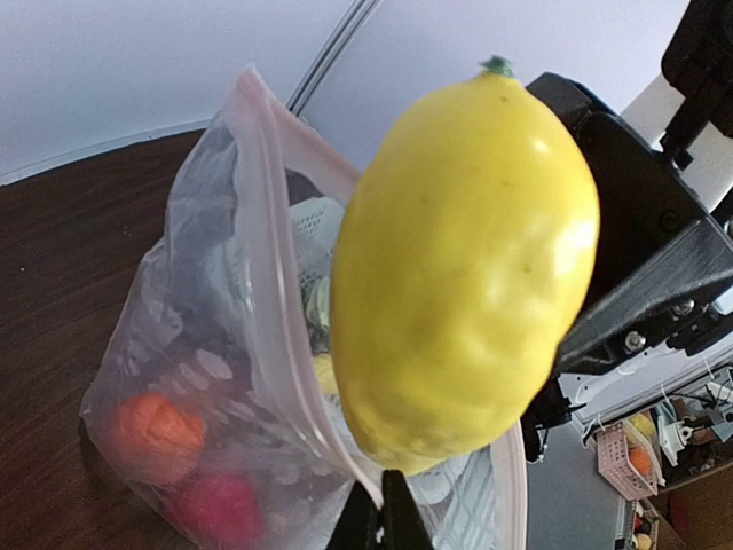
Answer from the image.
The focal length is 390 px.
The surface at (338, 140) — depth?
around 79.8 cm
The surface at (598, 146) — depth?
around 11.0 cm
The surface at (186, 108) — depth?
around 54.9 cm
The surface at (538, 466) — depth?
around 61.9 cm
